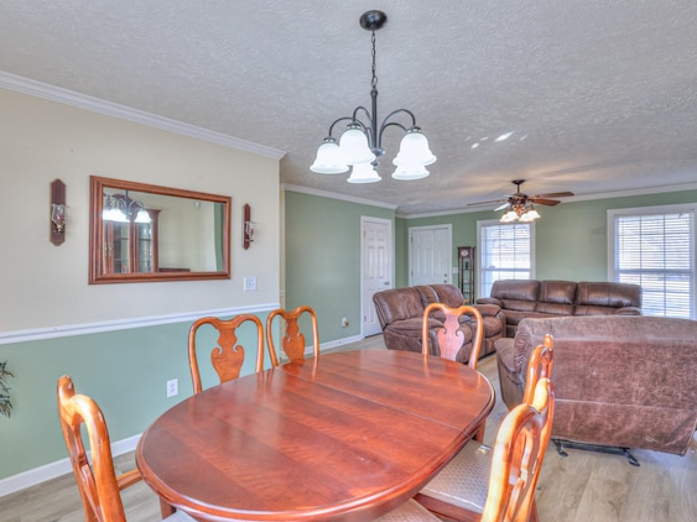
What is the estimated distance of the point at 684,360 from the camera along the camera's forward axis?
207 centimetres

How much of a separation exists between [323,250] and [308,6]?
13.0 feet

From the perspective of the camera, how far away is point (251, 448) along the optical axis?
104 centimetres

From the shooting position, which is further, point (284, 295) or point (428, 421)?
point (284, 295)

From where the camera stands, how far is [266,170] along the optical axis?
3.36 metres

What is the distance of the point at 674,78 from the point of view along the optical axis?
7.06 ft

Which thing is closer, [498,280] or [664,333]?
[664,333]

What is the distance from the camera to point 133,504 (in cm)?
193

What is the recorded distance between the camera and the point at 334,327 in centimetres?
547

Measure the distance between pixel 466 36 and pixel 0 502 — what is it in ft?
11.4

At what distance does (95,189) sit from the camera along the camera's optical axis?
7.60 feet

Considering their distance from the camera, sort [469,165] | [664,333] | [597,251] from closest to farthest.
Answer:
[664,333], [469,165], [597,251]

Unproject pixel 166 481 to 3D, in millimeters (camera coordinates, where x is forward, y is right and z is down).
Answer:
(877, -455, 551)

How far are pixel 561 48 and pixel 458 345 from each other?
1.70 metres

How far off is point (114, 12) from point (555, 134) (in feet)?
10.3

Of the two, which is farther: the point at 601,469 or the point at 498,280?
the point at 498,280

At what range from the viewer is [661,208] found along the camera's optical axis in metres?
5.22

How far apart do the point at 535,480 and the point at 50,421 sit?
8.73 feet

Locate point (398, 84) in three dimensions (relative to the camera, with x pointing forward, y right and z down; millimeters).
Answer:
(2144, 292, -1053)

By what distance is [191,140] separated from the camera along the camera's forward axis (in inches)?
111

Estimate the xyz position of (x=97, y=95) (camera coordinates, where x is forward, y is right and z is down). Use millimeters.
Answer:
(2242, -1610, -1056)

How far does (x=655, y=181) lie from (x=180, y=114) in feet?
18.9

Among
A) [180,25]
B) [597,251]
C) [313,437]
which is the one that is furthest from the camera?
[597,251]
